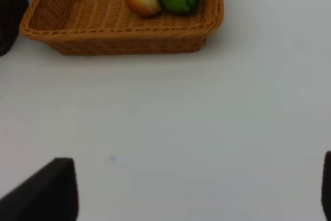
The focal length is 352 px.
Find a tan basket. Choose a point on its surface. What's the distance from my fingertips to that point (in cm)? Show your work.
Where the fingertips would meet: at (200, 172), depth ≈ 12.0 cm
Tan basket: at (59, 21), depth ≈ 55.6 cm
Forward = object depth − fingertip depth = 55.6 − 12.0 = 43.6 cm
Right of the fingertips ≈ -20.3 cm
Down from the fingertips ≈ -12.5 cm
Distance = √(forward² + right² + down²) = √(43.6² + (-20.3)² + (-12.5)²) = 49.7 cm
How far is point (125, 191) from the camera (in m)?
0.372
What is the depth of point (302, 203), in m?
0.350
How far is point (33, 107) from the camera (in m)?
0.464
